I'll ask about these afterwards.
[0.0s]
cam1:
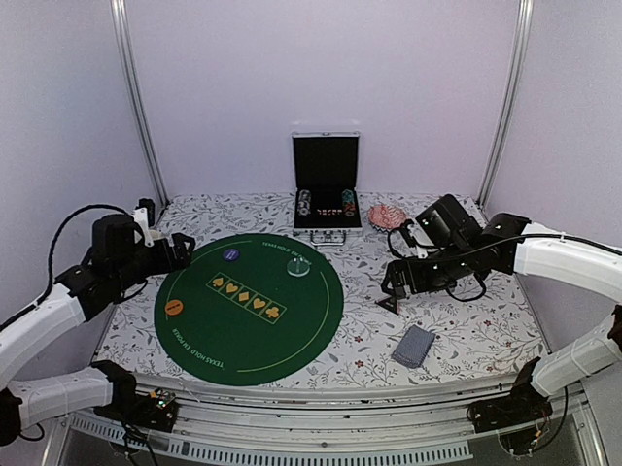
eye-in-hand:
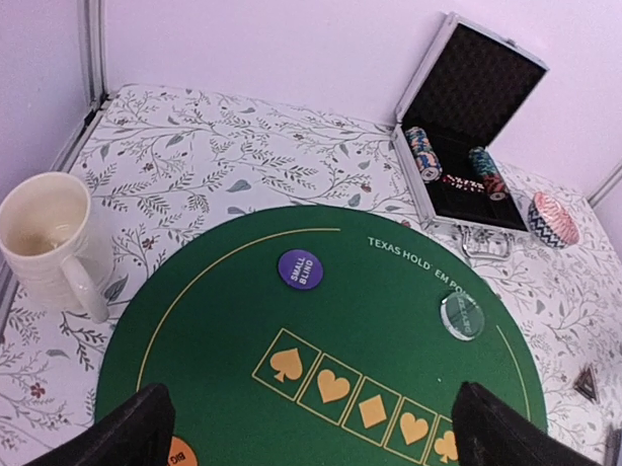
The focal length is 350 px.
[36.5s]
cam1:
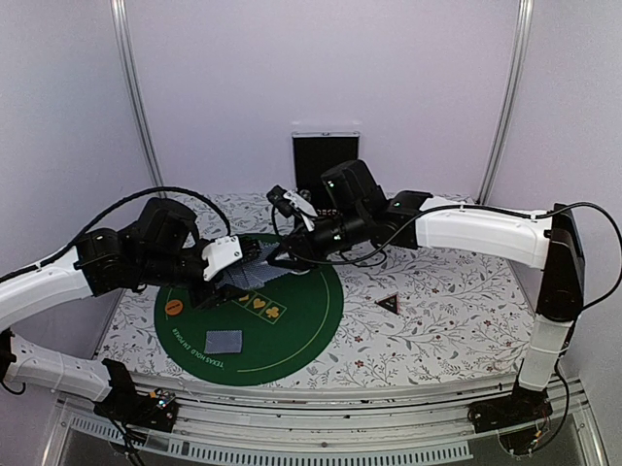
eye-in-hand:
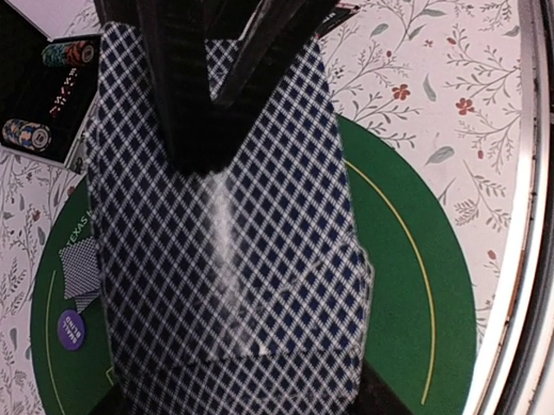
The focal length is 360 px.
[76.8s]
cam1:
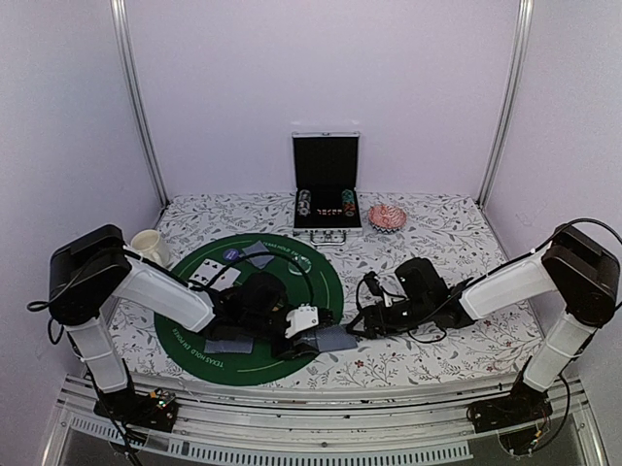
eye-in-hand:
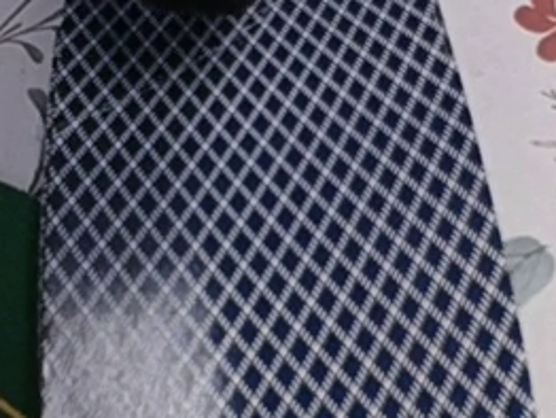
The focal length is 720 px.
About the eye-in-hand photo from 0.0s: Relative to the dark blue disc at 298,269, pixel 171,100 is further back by 125 millimetres.
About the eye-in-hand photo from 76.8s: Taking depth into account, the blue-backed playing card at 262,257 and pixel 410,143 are 27 millimetres apart.
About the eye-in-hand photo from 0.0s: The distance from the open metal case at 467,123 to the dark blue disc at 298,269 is 420 millimetres.
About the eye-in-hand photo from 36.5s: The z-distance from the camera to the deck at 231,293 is 76 millimetres.
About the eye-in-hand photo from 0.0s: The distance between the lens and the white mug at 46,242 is 265 millimetres.
